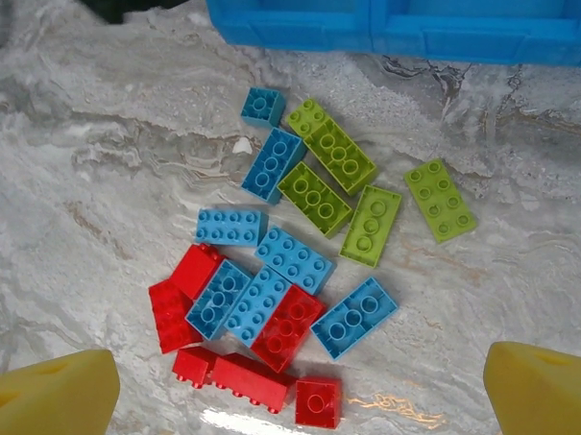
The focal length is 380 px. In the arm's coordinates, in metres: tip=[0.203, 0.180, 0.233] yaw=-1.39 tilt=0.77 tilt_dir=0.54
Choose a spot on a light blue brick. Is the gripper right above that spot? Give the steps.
Light blue brick: pixel (367, 307)
Where the gripper would land: (390, 336)
Gap right in the picture ≈ -0.014 m
Gap up in the picture ≈ 0.021 m
Picture right, in the arm's axes = (cos(yaw), sin(yaw)) = (cos(-1.39), sin(-1.39)) = (0.180, -0.984)
Picture up, in the arm's axes = (-sin(yaw), cos(yaw)) = (0.984, 0.180)
Move = gap right × picture right + gap up × picture up = -0.014 × (0.180, -0.984) + 0.021 × (0.984, 0.180) = (0.018, 0.018) m
Target = tip + move = (0.203, 0.180) + (0.018, 0.018) = (0.221, 0.198) m
Length of the move = √(0.018² + 0.018²) = 0.025 m
Lined up (within 0.02 m)? 0.025 ≥ 0.02, so no
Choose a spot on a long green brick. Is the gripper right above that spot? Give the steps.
Long green brick: pixel (377, 205)
Where the gripper would land: (390, 336)
Gap right in the picture ≈ -0.001 m
Gap up in the picture ≈ 0.105 m
Picture right, in the arm's axes = (cos(yaw), sin(yaw)) = (cos(-1.39), sin(-1.39)) = (0.180, -0.984)
Picture up, in the arm's axes = (-sin(yaw), cos(yaw)) = (0.984, 0.180)
Move = gap right × picture right + gap up × picture up = -0.001 × (0.180, -0.984) + 0.105 × (0.984, 0.180) = (0.103, 0.020) m
Target = tip + move = (0.203, 0.180) + (0.103, 0.020) = (0.306, 0.200) m
Length of the move = √(0.103² + 0.020²) = 0.105 m
Lined up (within 0.02 m)? 0.105 ≥ 0.02, so no
